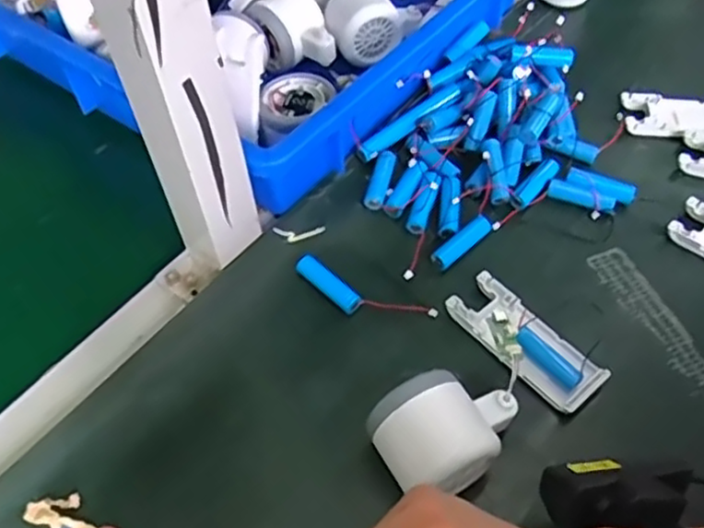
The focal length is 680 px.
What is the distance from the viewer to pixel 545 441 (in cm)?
40.5

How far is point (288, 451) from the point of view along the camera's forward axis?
16.53 inches

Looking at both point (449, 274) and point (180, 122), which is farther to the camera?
point (449, 274)

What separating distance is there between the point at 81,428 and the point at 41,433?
2.2 centimetres

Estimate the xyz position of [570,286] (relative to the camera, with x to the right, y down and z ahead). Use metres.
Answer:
(0.150, 0.015, 0.460)

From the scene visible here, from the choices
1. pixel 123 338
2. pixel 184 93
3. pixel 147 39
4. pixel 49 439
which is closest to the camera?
pixel 147 39

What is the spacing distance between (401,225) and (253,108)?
0.133 m

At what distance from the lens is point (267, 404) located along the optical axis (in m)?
0.434

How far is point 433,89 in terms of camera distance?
0.561 m

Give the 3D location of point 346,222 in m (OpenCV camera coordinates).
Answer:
(-0.004, -0.030, 0.496)

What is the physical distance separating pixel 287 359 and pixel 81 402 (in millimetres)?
129

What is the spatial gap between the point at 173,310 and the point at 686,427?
334 millimetres

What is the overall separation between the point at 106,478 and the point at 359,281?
0.201m

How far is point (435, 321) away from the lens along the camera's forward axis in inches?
17.71

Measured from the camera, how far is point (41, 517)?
1.226 feet

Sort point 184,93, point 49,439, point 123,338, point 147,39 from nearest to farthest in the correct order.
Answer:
point 147,39
point 184,93
point 49,439
point 123,338

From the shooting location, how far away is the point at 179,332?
17.77 inches

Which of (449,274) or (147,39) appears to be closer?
(147,39)

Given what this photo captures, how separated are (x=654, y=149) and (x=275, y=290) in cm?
32.3

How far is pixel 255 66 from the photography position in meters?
0.474

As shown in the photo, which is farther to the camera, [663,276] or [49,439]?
[663,276]

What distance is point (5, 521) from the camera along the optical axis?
37.3 centimetres

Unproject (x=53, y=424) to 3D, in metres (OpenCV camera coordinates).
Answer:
(-0.179, 0.096, 0.411)
